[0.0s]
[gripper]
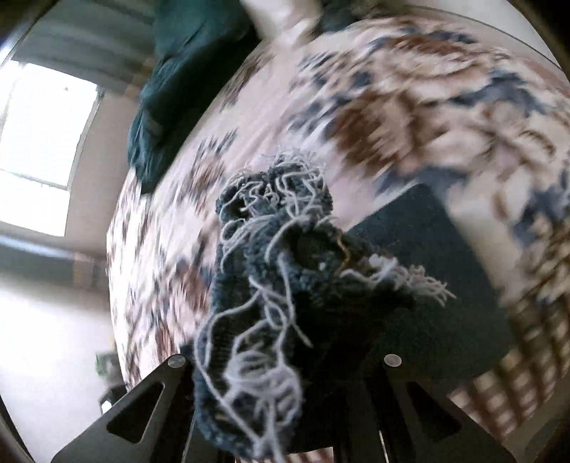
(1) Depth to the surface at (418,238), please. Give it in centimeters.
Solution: Roughly 13.9 centimetres from the viewpoint.
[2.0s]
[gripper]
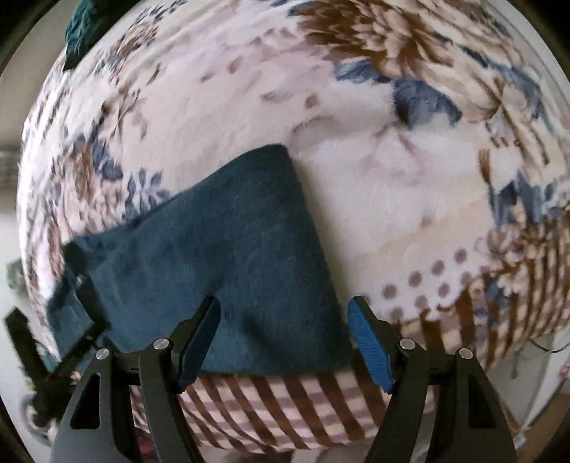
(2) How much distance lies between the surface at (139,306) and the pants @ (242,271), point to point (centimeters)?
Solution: Approximately 11.2 centimetres.
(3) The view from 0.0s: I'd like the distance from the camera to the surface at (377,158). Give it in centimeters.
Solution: About 16.9 centimetres.
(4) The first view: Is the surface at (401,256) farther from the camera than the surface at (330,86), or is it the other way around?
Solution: The surface at (330,86) is more distant.
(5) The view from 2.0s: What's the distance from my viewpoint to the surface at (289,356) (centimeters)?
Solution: About 11.9 centimetres from the camera.
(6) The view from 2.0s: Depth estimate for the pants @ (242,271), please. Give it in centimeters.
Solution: 12.4 centimetres from the camera.
